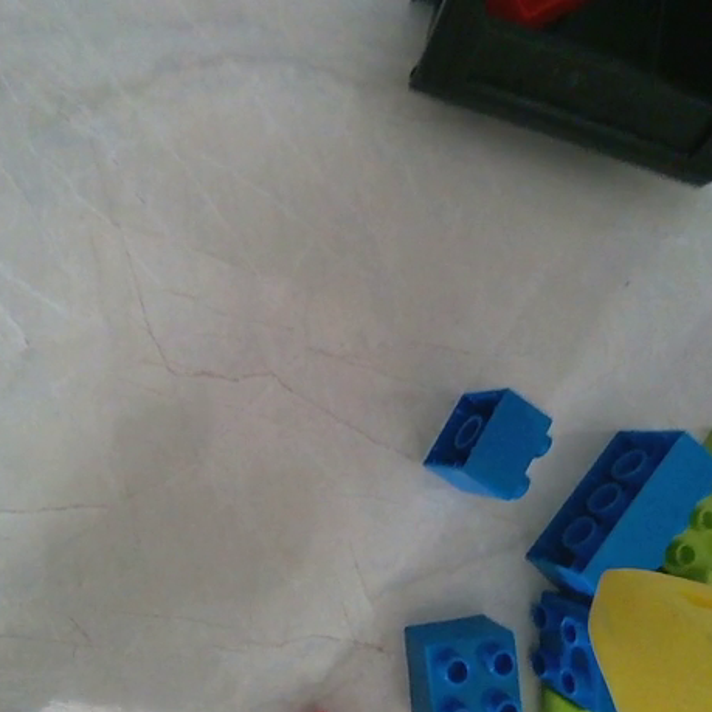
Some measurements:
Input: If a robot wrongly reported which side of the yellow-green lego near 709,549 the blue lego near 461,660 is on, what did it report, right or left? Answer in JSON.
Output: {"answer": "right"}
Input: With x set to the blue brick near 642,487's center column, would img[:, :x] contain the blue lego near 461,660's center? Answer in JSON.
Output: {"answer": "yes"}
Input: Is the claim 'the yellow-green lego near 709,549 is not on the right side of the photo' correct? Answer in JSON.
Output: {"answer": "no"}
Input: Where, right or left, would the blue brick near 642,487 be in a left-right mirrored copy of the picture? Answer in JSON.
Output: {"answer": "left"}
